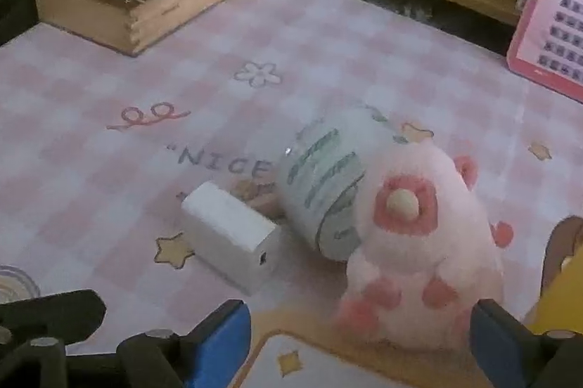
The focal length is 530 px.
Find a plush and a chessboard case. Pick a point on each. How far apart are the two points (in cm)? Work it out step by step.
Plush: pixel (427, 257), depth ≈ 23.0 cm
Chessboard case: pixel (122, 3), depth ≈ 39.0 cm
Difference in the image plane ≈ 29.2 cm
Depth difference = 39.0 - 23.0 = 16.0 cm
Total distance = sqrt(difference in the image plane^2 + depth difference^2) = sqrt(29.2^2 + 16.0^2) = 33.3 cm
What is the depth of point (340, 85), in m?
0.432
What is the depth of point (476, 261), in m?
0.235
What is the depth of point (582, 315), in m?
0.179
